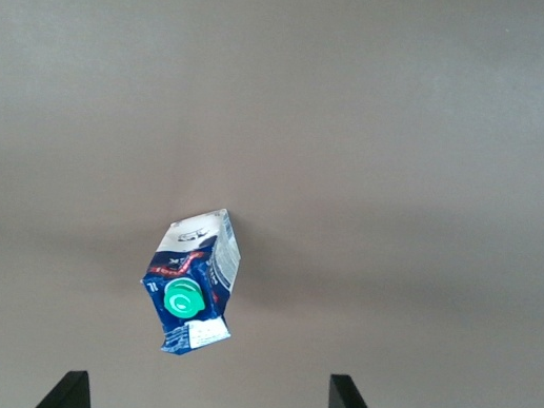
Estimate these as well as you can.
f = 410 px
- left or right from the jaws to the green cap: Left.
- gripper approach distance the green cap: 7 inches.
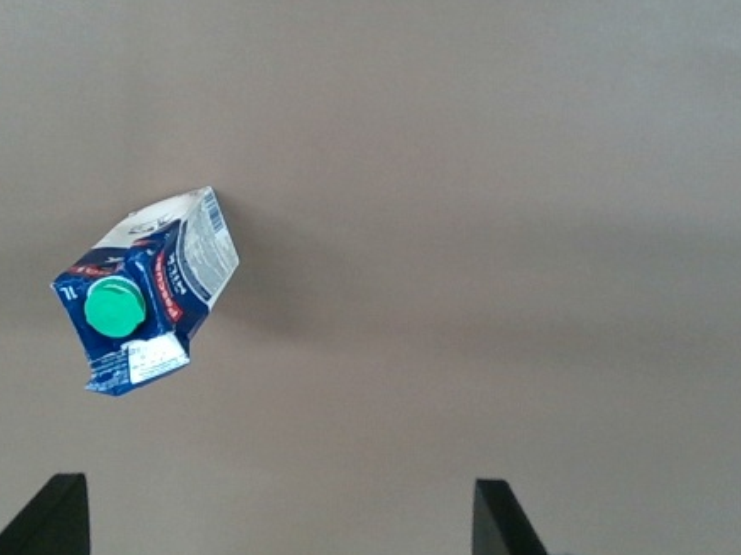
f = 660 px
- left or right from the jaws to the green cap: Left.
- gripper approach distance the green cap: 8 inches.
